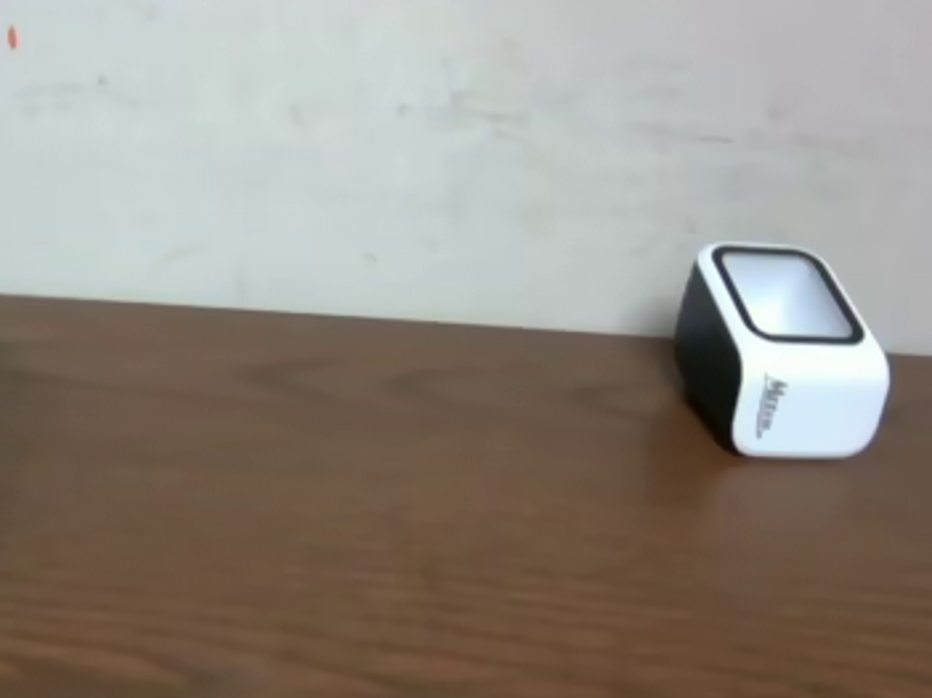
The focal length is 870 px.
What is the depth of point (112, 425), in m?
0.464
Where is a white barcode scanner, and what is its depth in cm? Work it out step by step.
Location: (781, 354)
Edges: (675, 351), (882, 351)
Span in the image = 882 − 675 = 207 px
True span ≈ 11.3 cm
Distance from the camera = focal length × true span ÷ span in the image = 870 × 11.3 ÷ 207 = 47.5 cm
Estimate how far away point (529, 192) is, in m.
0.564
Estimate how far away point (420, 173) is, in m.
0.555
